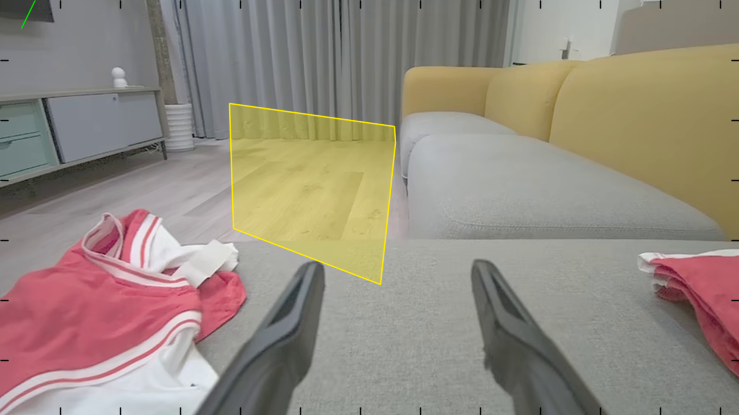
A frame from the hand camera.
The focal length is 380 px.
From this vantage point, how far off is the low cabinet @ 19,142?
Around 1.76 metres.

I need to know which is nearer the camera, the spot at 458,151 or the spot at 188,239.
The spot at 458,151.

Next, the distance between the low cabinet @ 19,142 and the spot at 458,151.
Around 1.94 metres.

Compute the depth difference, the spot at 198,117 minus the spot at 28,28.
Around 1.69 metres.

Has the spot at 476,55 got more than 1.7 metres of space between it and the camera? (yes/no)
Yes.

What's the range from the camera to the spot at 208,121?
Around 3.87 metres.

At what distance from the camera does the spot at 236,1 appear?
Around 3.57 metres.

